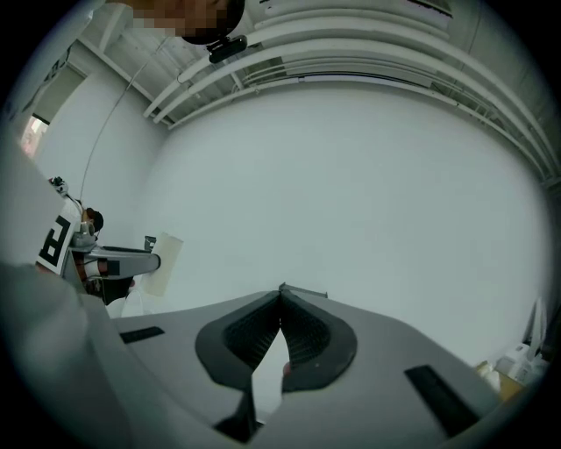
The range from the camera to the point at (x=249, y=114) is 84.8 cm.
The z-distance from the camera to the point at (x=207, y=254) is 65.2 cm.
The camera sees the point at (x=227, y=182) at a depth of 72.3 cm.
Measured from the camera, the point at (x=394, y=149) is 48.4 cm away.
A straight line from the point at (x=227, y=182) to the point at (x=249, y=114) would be 62.9 cm long.
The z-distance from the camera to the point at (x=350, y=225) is 48.4 cm.
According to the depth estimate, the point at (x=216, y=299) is 57.6 cm from the camera.
